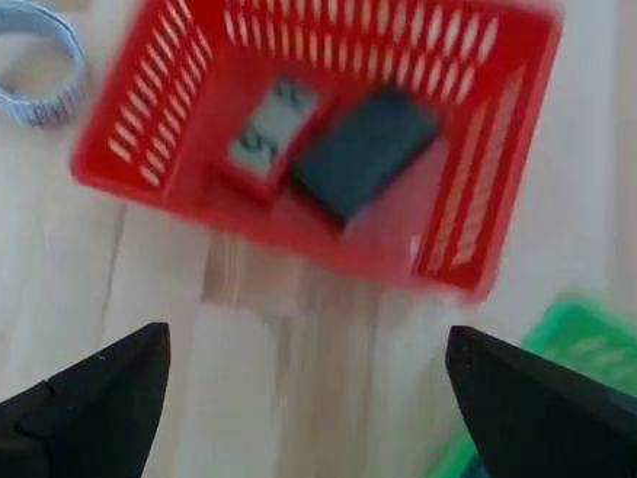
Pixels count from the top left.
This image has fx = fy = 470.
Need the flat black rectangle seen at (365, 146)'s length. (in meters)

0.062 meters

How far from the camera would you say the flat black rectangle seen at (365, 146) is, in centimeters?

20.4 centimeters

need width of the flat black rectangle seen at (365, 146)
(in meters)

0.036 meters

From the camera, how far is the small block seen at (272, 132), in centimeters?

21.3 centimeters

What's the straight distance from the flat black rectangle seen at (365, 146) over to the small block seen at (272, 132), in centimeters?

4.2 centimeters

